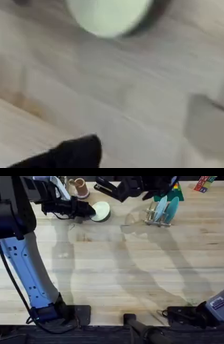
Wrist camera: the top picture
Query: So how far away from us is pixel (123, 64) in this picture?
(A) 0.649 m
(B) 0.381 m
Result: (B)
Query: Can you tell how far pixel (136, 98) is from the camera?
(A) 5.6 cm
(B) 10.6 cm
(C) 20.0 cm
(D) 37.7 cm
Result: (D)
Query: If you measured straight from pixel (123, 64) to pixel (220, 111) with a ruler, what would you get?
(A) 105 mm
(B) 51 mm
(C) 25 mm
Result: (A)
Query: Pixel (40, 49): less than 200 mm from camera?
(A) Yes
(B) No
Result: (B)
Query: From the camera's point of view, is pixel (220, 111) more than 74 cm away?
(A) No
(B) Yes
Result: (A)
